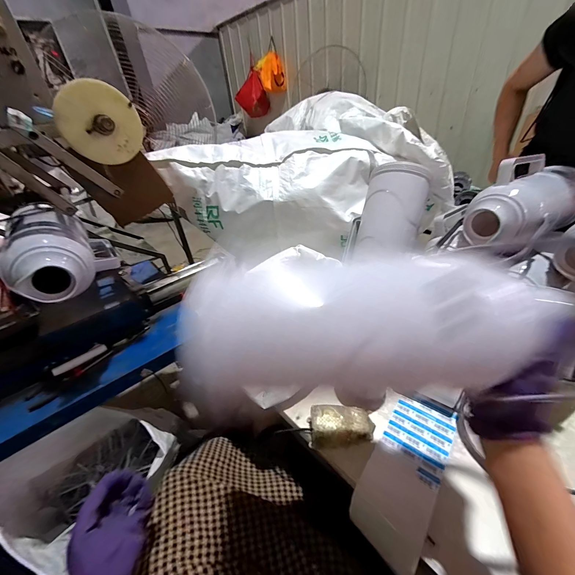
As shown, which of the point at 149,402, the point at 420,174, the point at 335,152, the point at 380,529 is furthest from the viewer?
the point at 149,402

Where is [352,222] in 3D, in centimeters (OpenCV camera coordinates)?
(19.3, -19.4, 80.6)

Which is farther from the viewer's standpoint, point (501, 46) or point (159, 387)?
point (501, 46)

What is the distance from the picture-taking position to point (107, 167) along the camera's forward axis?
558mm

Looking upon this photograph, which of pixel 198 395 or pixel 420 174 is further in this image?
pixel 198 395

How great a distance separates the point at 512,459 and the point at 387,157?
31.91 inches

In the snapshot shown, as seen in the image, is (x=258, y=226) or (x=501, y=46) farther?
(x=501, y=46)

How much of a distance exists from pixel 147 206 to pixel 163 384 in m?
0.924

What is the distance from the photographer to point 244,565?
0.456 meters

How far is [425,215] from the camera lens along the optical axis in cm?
91.5

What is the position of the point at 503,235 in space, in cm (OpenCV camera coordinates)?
(41.9, -10.1, 52.4)

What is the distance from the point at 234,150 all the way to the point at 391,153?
0.493m

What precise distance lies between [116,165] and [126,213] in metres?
0.176

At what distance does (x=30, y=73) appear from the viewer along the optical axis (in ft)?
2.195

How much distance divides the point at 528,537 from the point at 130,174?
840mm

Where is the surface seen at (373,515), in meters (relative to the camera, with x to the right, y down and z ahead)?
(0.137, 0.365, 0.433)

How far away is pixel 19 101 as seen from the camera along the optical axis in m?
0.666

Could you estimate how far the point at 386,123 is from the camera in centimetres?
85.3

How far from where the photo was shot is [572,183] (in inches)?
24.32

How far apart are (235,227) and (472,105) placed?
95.92 inches

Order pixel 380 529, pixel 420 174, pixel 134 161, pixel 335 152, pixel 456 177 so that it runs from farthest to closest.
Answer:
pixel 456 177 → pixel 335 152 → pixel 420 174 → pixel 134 161 → pixel 380 529

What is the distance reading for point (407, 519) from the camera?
415 millimetres

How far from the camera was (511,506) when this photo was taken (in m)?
0.272
